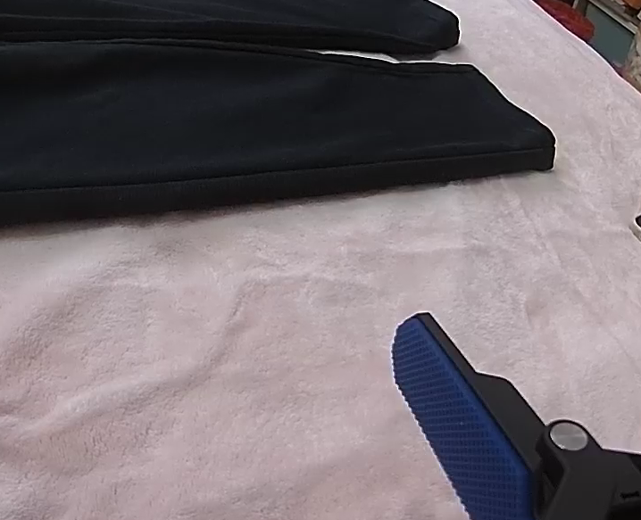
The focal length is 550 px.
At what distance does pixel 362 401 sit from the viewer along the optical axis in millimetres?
214

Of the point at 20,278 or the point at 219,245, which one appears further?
the point at 219,245

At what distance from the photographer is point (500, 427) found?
0.275ft

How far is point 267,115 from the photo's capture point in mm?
326

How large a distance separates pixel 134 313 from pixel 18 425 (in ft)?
0.219

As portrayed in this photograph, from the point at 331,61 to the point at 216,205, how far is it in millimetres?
196

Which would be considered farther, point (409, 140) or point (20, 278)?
point (409, 140)

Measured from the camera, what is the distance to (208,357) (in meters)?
0.209

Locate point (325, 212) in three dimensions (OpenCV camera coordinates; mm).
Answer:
(3, -24, 285)

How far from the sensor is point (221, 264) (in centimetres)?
24.3

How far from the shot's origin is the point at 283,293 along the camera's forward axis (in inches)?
9.47

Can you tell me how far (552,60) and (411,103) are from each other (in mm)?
284

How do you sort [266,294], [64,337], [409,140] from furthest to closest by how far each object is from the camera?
[409,140] → [266,294] → [64,337]

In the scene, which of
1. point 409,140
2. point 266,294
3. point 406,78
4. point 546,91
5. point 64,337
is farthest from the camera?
point 546,91

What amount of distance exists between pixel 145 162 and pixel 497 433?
0.737ft

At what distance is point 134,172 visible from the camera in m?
0.248

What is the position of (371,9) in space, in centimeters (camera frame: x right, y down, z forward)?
(5.9, -23.5, 49.2)

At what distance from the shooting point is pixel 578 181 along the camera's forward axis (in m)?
0.390

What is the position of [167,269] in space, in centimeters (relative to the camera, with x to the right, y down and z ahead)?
(-6.6, 0.5, 23.3)

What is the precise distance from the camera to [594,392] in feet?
0.815

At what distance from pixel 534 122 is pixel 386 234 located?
0.193 meters

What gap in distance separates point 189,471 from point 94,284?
0.297ft

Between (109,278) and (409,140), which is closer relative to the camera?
(109,278)
